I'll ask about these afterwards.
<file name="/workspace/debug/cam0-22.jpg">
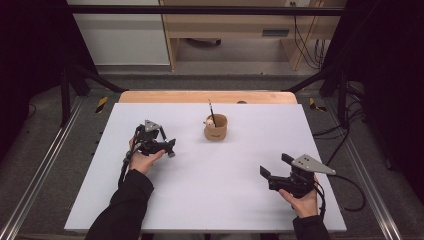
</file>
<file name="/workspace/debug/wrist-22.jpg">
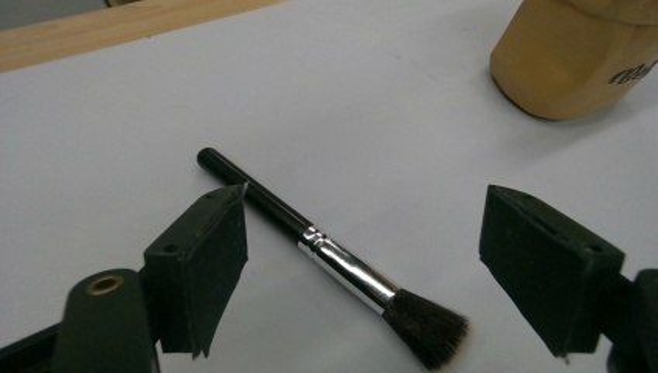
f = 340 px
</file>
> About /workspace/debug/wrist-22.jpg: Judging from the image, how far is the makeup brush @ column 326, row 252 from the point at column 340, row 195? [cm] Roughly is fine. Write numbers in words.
four centimetres
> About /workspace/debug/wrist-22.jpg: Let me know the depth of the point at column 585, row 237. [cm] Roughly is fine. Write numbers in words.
seven centimetres
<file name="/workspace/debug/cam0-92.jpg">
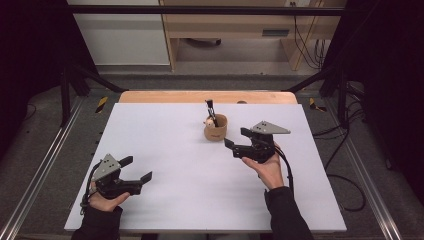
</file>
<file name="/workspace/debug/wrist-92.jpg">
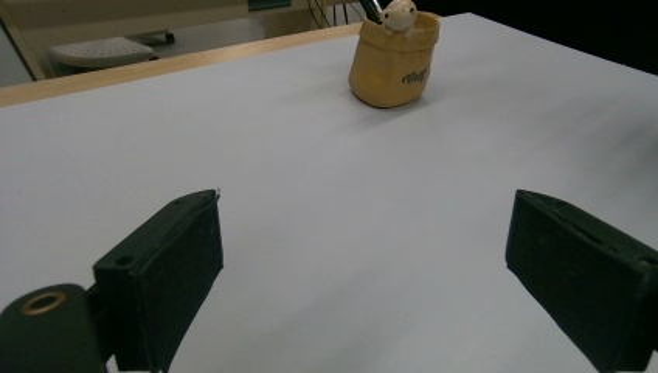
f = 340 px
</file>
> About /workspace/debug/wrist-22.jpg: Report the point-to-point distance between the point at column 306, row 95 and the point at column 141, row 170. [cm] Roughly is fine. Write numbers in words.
ten centimetres
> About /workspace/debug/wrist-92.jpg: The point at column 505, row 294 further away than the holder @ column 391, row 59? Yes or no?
no
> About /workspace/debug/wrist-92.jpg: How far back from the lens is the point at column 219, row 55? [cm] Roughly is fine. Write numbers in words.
forty-six centimetres
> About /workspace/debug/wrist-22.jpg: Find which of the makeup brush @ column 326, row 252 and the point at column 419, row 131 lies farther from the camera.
the point at column 419, row 131
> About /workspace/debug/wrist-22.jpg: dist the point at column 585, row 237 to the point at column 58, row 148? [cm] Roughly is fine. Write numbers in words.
twenty-four centimetres
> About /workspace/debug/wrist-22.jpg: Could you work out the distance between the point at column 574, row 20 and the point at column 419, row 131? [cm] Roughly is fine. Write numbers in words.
nine centimetres
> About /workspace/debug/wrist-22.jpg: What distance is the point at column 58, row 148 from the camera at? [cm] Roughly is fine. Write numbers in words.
nineteen centimetres
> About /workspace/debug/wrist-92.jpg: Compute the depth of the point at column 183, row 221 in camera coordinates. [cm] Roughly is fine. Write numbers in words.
seven centimetres
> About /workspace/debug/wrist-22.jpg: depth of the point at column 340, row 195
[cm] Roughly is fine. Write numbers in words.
seventeen centimetres
